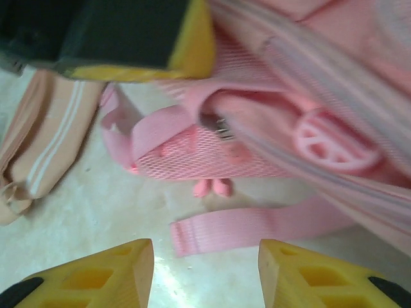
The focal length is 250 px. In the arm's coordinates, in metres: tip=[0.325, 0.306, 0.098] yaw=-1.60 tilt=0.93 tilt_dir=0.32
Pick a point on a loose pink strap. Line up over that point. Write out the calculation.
Loose pink strap: at (257, 225)
Spot straight below the gripper: (260, 257)
Gap right in the picture ≈ -0.001 m
Gap up in the picture ≈ 0.021 m
Picture right, in the arm's axes = (cos(yaw), sin(yaw)) = (cos(-1.60), sin(-1.60)) = (-0.029, -1.000)
Picture up, in the arm's axes = (-sin(yaw), cos(yaw)) = (1.000, -0.029)
Move = gap right × picture right + gap up × picture up = -0.001 × (-0.029, -1.000) + 0.021 × (1.000, -0.029) = (0.021, 0.000) m
Target = tip + move = (0.325, 0.306) + (0.021, 0.000) = (0.346, 0.306) m
Length of the move = √(0.021² + 0.000²) = 0.021 m
Already lined up (within 0.02 m)? 0.021 ≥ 0.02, so no
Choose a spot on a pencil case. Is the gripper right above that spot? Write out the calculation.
Pencil case: at (45, 154)
Spot straight below the gripper: (260, 257)
Gap right in the picture ≈ -0.218 m
Gap up in the picture ≈ 0.106 m
Picture right, in the arm's axes = (cos(yaw), sin(yaw)) = (cos(-1.60), sin(-1.60)) = (-0.029, -1.000)
Picture up, in the arm's axes = (-sin(yaw), cos(yaw)) = (1.000, -0.029)
Move = gap right × picture right + gap up × picture up = -0.218 × (-0.029, -1.000) + 0.106 × (1.000, -0.029) = (0.112, 0.215) m
Target = tip + move = (0.325, 0.306) + (0.112, 0.215) = (0.437, 0.521) m
Length of the move = √(0.112² + 0.215²) = 0.242 m
Lined up (within 0.02 m)? 0.242 ≥ 0.02, so no
